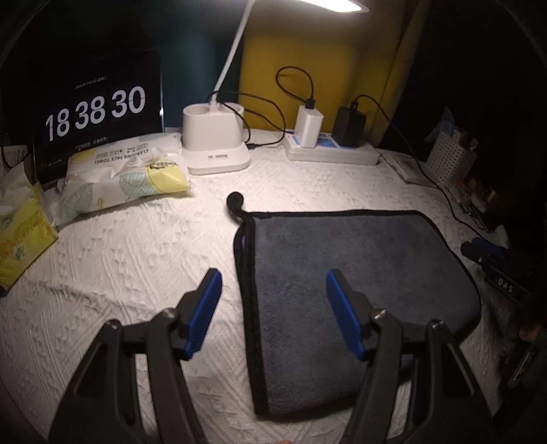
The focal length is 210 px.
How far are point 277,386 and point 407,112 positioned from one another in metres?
0.543

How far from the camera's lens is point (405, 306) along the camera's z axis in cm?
16.2

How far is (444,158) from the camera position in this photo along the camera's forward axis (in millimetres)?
370

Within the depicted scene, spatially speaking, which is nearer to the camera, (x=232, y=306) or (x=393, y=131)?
(x=232, y=306)

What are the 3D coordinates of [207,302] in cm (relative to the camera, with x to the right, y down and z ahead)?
(-3.0, 3.8, 8.8)

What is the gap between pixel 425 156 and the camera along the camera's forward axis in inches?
17.65

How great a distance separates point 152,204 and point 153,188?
0.021 m

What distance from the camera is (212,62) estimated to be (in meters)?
0.255

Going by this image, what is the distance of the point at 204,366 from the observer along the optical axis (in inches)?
4.74

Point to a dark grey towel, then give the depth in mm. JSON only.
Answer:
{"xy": [359, 283], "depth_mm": 181}

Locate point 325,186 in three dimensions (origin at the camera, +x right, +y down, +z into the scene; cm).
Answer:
(7.8, -4.9, 29.3)

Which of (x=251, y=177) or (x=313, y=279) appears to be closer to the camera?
(x=313, y=279)

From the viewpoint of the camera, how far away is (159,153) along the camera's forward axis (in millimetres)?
221

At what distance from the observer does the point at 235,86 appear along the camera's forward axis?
1.009 feet

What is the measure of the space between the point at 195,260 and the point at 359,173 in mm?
300

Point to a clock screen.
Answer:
(96,109)

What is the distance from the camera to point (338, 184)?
0.303 meters

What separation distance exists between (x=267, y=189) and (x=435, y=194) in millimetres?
369
